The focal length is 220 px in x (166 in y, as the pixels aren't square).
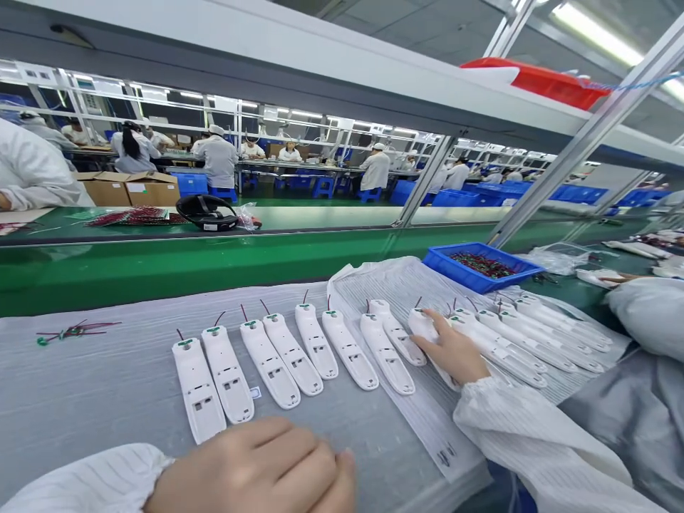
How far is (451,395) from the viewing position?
1.122ft

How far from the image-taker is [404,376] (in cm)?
34.3

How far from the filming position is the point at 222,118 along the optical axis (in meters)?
2.81

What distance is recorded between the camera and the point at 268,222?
4288 mm

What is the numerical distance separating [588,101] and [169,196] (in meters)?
1.94

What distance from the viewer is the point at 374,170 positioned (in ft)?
13.67

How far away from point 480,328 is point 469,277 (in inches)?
7.14

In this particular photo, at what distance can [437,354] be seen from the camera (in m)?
0.35

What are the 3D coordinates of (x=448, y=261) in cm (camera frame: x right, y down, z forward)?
(25.1, 1.5, 64.1)

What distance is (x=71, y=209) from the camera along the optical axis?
1.944ft

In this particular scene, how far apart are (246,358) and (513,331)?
1.562ft

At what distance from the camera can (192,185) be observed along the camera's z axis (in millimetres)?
2182

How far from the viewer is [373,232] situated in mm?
1009

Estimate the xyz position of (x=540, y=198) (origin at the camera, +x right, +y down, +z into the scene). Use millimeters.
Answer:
(497, -206, 725)

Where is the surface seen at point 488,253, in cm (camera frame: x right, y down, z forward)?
(41.5, -1.6, 79.2)
